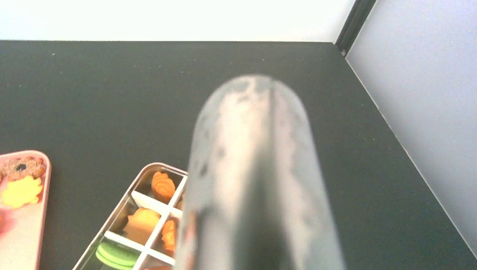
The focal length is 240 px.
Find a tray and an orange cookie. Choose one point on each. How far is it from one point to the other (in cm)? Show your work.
Tray: pixel (138, 198), depth: about 26.5 cm
Orange cookie: pixel (163, 188), depth: about 28.2 cm
Difference across the image: about 2.4 cm
Depth difference = 28.2 - 26.5 = 1.7 cm
Total distance = sqrt(difference across the image^2 + depth difference^2) = sqrt(2.4^2 + 1.7^2) = 2.9 cm
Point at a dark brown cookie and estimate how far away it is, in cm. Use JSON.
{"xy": [17, 168], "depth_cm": 31.1}
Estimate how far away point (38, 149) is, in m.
0.34
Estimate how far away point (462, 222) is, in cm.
38.0
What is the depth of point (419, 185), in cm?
37.1
